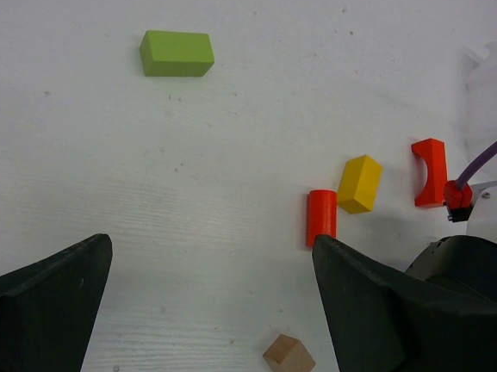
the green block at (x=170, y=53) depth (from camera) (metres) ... 0.239
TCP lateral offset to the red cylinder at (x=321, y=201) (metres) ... right 0.091
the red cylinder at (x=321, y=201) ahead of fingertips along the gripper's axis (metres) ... 0.113
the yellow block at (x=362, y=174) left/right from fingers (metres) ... right 0.133
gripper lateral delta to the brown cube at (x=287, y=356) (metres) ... right 0.052
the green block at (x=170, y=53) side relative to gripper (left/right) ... left
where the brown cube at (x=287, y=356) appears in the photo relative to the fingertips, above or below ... below
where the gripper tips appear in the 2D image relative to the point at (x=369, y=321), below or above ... above
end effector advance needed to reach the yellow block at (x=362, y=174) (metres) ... 0.142
